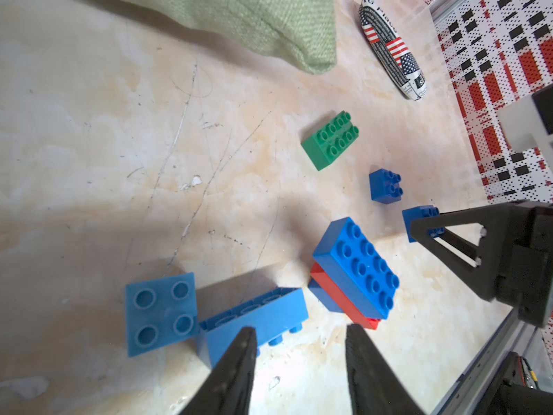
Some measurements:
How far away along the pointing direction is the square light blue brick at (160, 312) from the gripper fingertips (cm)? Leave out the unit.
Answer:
2.1
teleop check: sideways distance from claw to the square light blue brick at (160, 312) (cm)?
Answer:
left 7.1
